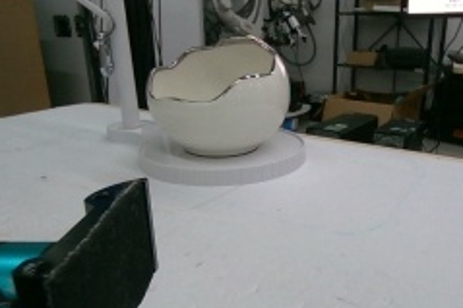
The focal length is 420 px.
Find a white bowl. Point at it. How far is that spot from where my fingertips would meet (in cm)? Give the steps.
Where the fingertips would meet: pixel (313, 207), depth ≈ 11.2 cm
White bowl: pixel (233, 88), depth ≈ 34.4 cm
Forward = object depth - fingertip depth = 34.4 - 11.2 = 23.2 cm
Right of the fingertips ≈ -4.7 cm
Down from the fingertips ≈ -8.4 cm
Total distance = √(forward² + right² + down²) = √(23.2² + (-4.7)² + (-8.4)²) = 25.1 cm
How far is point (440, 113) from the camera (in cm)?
259.6
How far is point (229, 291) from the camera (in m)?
0.22
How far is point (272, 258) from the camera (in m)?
0.25
